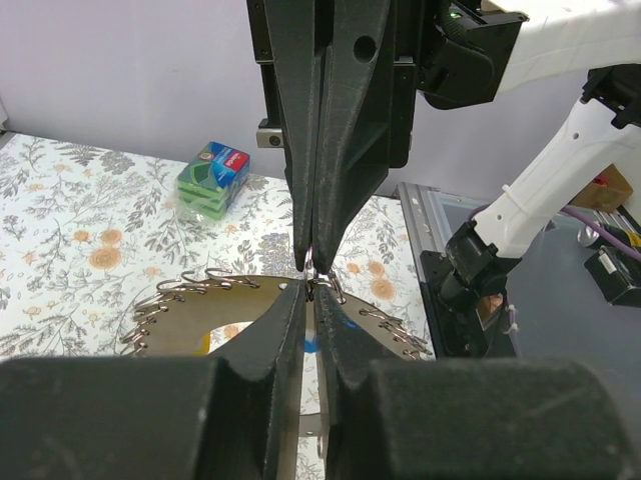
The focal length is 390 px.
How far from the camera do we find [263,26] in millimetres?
166

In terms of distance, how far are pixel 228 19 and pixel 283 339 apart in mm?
623

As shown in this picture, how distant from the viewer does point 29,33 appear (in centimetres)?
59.9

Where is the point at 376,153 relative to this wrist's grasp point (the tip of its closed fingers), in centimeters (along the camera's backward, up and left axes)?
(-3.4, 6.0, -3.1)

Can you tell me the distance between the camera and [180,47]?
2.005 ft

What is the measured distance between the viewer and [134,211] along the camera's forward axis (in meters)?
0.612

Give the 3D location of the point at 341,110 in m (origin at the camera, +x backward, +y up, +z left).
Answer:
(-0.141, 0.048, -0.010)

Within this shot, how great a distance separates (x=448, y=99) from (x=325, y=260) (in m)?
0.182

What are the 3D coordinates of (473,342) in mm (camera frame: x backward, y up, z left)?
(-567, -144, -233)

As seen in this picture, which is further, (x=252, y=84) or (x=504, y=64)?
(x=252, y=84)

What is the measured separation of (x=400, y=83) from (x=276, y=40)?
2.26 inches

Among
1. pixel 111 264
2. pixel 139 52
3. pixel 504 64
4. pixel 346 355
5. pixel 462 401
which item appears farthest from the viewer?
pixel 139 52

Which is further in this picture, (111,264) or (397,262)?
(397,262)

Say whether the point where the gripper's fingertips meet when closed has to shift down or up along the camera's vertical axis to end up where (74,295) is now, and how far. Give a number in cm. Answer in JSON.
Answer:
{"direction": "down", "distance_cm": 4.8}

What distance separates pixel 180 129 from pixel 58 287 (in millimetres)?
351

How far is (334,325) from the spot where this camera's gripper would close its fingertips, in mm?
51

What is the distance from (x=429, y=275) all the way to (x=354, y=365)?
0.601 metres

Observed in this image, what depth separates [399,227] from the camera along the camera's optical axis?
2.367ft

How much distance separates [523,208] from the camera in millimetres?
461

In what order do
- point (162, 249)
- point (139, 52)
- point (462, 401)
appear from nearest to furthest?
1. point (462, 401)
2. point (162, 249)
3. point (139, 52)

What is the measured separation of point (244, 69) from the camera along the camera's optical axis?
0.636 meters

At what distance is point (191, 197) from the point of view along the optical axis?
59.8 cm

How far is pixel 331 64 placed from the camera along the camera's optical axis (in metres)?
0.144

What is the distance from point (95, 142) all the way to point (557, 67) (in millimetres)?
738

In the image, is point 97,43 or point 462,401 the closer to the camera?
point 462,401

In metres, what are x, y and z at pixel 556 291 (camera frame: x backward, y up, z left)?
(-0.695, -0.086, -0.435)

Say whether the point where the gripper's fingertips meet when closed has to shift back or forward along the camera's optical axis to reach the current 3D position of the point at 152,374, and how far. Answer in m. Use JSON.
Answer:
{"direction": "back", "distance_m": 0.117}
